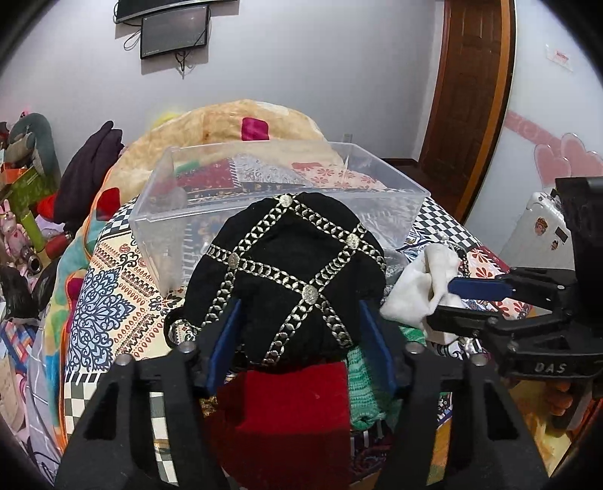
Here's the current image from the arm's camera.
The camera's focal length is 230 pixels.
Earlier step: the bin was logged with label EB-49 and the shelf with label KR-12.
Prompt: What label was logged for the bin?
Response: The bin was logged with label EB-49.

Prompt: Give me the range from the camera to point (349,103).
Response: 1492 mm.

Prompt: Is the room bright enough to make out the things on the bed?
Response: Yes, the room is lit well enough to make out the things on the bed.

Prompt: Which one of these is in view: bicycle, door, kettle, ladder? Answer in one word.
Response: Door

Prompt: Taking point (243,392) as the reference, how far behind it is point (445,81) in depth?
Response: 1293 mm.

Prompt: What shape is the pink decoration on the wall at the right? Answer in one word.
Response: Hearts

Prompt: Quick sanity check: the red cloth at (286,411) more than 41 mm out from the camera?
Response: Yep.

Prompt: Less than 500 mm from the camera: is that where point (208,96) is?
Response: Nope.

